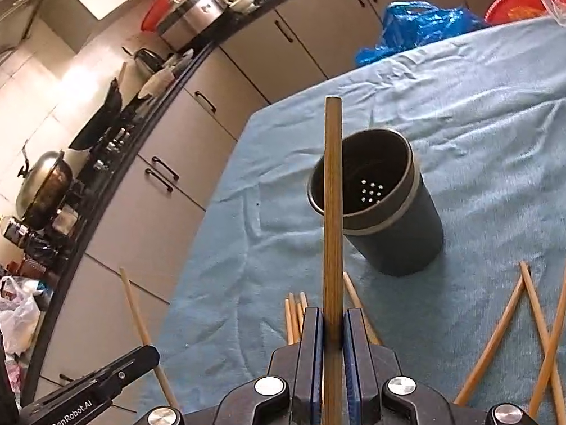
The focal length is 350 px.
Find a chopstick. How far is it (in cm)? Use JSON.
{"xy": [525, 269], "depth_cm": 22.8}
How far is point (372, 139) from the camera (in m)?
0.261
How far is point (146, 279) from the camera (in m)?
1.007
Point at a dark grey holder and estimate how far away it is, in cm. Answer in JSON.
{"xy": [390, 218], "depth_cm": 22.9}
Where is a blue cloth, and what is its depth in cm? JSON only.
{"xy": [544, 160], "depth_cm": 27.1}
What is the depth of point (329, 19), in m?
1.280
